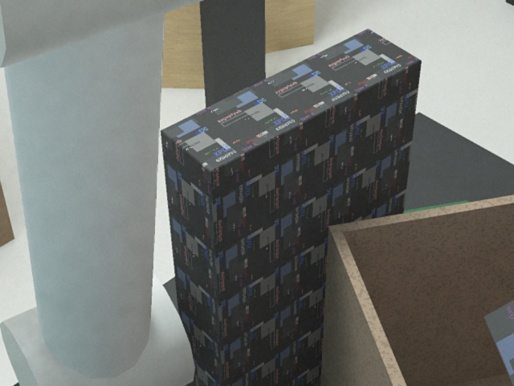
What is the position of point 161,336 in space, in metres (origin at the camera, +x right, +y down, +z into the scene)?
(-0.070, 0.106, 0.732)

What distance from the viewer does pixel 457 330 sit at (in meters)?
0.83

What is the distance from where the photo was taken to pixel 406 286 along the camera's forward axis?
2.565 feet

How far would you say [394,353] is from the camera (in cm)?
83.7

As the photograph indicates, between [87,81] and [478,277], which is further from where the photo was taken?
[478,277]

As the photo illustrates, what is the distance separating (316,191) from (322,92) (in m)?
0.08

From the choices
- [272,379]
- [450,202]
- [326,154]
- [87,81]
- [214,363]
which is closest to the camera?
[87,81]

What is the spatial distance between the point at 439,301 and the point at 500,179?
1.089 feet

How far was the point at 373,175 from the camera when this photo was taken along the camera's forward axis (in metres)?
0.77

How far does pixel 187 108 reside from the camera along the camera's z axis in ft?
7.37

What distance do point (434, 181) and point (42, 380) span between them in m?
0.55

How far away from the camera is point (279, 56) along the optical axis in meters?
2.39

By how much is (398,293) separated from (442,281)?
0.04 m

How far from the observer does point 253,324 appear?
2.525 feet

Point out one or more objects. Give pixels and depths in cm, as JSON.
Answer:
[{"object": "box", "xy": [282, 203], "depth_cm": 70.9}]

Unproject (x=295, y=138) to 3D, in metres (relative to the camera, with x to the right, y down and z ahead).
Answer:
(0.026, -0.037, 0.678)

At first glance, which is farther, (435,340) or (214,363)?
(435,340)

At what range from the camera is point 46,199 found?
54.6 centimetres
